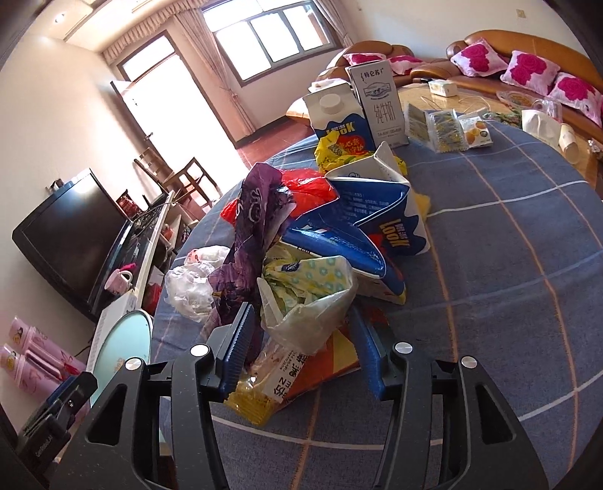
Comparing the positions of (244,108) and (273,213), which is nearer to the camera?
(273,213)

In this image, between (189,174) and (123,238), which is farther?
(189,174)

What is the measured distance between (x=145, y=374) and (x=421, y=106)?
112.4 centimetres

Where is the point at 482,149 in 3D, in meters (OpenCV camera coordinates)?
(0.241, -0.128, 0.213)

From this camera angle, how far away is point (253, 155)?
8.779 ft

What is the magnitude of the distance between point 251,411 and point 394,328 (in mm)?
104

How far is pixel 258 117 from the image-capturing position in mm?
3129

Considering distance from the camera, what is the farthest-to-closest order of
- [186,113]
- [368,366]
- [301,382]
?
[186,113], [301,382], [368,366]

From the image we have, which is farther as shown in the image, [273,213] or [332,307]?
[273,213]

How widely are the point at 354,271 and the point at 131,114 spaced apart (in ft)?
10.109

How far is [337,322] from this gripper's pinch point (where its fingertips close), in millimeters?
29

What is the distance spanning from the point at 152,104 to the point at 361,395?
386.9 cm

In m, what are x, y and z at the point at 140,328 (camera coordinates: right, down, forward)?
(-0.276, 0.142, 0.323)

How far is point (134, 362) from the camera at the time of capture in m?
0.061

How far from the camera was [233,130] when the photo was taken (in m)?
3.141

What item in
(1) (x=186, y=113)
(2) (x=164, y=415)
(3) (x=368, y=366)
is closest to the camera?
(3) (x=368, y=366)

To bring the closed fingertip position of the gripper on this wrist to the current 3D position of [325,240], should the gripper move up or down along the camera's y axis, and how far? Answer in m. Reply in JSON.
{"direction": "up", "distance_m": 0.040}

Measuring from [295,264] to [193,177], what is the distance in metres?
2.471

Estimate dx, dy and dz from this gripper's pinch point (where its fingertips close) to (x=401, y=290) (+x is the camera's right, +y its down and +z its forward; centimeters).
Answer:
(6.4, -1.0, 0.6)

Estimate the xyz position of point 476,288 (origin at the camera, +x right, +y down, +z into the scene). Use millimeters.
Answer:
(127, 29, 128)

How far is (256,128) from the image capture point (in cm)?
322.3

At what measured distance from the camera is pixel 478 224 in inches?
6.27

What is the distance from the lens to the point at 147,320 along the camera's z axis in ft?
0.900

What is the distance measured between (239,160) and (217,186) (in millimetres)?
574

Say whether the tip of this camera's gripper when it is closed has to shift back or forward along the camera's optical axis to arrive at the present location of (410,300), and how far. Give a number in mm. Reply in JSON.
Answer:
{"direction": "forward", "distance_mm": 20}

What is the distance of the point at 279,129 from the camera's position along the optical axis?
311.6 centimetres

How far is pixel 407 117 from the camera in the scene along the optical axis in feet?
0.900
